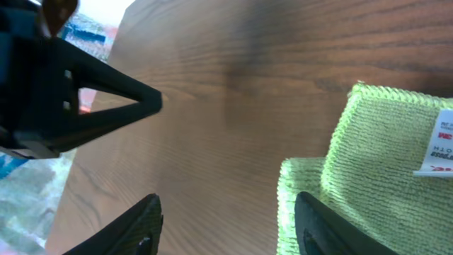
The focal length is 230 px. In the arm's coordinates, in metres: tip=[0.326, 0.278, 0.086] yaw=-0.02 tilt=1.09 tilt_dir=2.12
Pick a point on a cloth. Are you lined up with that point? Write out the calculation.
Cloth: pixel (375, 195)
Where the gripper would land if it went straight down: (324, 217)
Offset right in the picture ≈ 0.041 m
Offset up in the picture ≈ 0.009 m
Picture right, in the arm's axes = (cos(yaw), sin(yaw)) = (cos(-0.02), sin(-0.02)) = (1.000, -0.020)
Picture up, in the arm's axes = (-sin(yaw), cos(yaw)) = (0.020, 1.000)
Move = offset right × picture right + offset up × picture up = 0.041 × (1.000, -0.020) + 0.009 × (0.020, 1.000) = (0.041, 0.008) m
Target = tip + move = (0.326, 0.278) + (0.041, 0.008) = (0.367, 0.286) m
Distance to move = √(0.041² + 0.008²) = 0.042 m
Lined up (within 0.02 m)? 0.042 ≥ 0.02, so no
